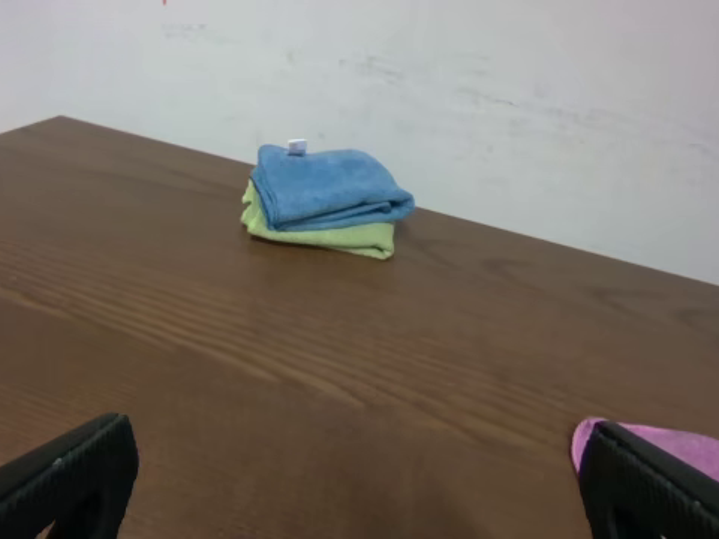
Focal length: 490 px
**When you look at this picture and think about how far things are from the camera, which would you say is nearer, the surface at (472, 505) or the surface at (367, 367)?**
The surface at (472, 505), by the look of it.

**Along the viewing direction, how far away is the surface at (502, 53)? (in mm)**
About 560 mm from the camera.

**Estimate the camera's range to the surface at (668, 83). (in mm)**
537 mm or so.

**Between the surface at (563, 125) and the surface at (668, 83), how far is it? (in mm)**
Looks like 114 mm.

**What's the distance to the surface at (534, 29) from the camera position? (in mm)**
It's 543 mm away.

**what is distance between the surface at (367, 367) and the surface at (534, 29)
(in mm)**
The distance is about 431 mm.

